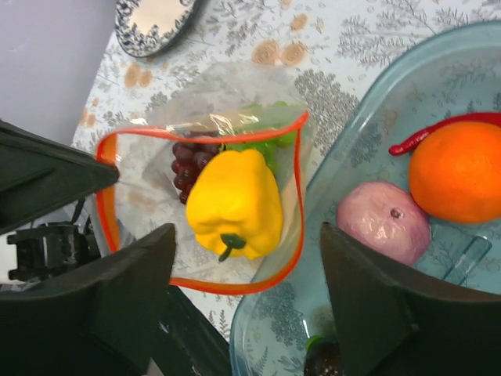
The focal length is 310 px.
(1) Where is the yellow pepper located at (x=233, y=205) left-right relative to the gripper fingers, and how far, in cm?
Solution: Left 1.1 cm
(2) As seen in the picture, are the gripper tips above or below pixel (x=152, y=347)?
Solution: Above
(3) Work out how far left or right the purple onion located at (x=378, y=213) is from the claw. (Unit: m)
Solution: Right 0.101 m
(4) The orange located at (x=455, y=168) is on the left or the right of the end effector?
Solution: Right
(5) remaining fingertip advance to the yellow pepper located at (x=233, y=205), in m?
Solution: About 0.053 m
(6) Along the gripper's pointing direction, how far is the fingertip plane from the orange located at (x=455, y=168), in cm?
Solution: About 6.4 cm
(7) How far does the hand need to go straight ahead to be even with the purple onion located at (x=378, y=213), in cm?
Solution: About 6.0 cm
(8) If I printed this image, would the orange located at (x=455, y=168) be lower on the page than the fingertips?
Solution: No
